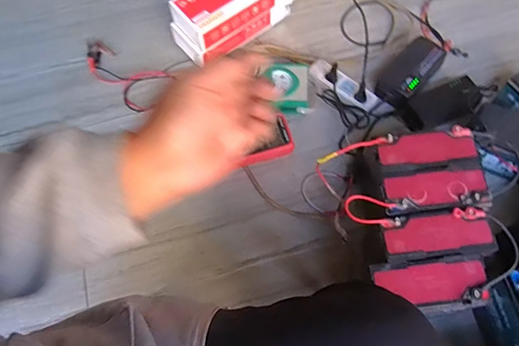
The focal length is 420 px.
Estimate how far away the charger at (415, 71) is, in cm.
96.5
